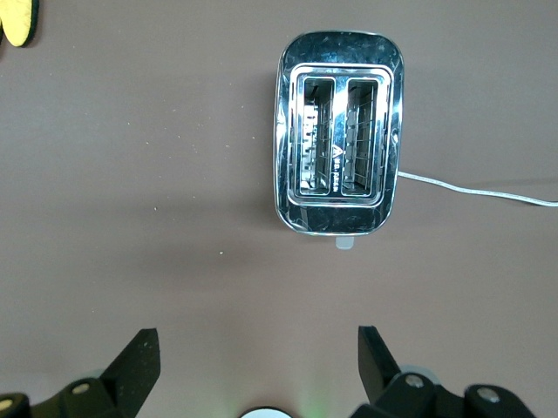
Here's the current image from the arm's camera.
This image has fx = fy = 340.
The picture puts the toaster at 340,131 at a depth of forty-one centimetres.
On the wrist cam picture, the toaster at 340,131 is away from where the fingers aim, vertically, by thirteen centimetres up.
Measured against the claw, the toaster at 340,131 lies right.
